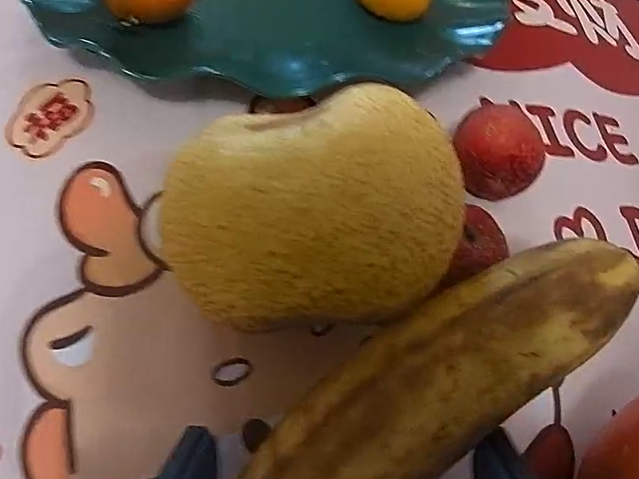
Query: I'm curious, is the large yellow pear narrower than 10 centimetres? (yes/no)
Result: yes
Query: The large yellow pear is the goal; which way does the green scalloped plate at column 261, row 34 move relative to the camera: farther or closer?
Result: closer
Query: Please say whether the large yellow pear appears left or right of the spotted banana in the photo.
Result: left
Query: I need the green scalloped plate at column 261, row 34 at the spotted banana. Do I move it left or right in the picture?
Result: right
Query: Does moving the green scalloped plate at column 261, row 34 to where the spotted banana is mean moving it farther from the camera or closer to the camera?
Result: closer
